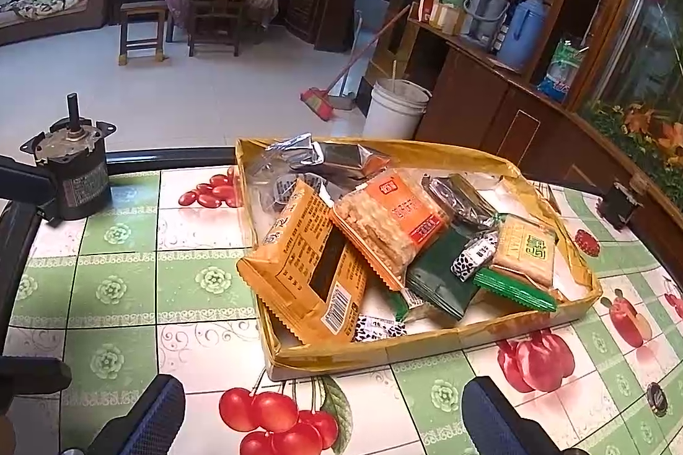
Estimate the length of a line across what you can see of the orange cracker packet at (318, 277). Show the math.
True size ≈ 7.1 cm
Edges: (270, 227), (357, 318)
Apparent size = √((357 - 270)² + (318 - 227)²) = 126 px
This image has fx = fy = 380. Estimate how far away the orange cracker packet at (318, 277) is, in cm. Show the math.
Distance from the camera = focal length · true size / apparent size = 380 · 7.1 / 126 = 21.4 cm
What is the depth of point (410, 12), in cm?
164.7
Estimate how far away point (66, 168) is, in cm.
21.2
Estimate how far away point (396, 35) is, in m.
1.900
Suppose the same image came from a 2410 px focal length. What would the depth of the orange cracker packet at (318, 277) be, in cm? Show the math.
Distance from the camera = focal length · true size / apparent size = 2410 · 7.1 / 126 = 135.8 cm
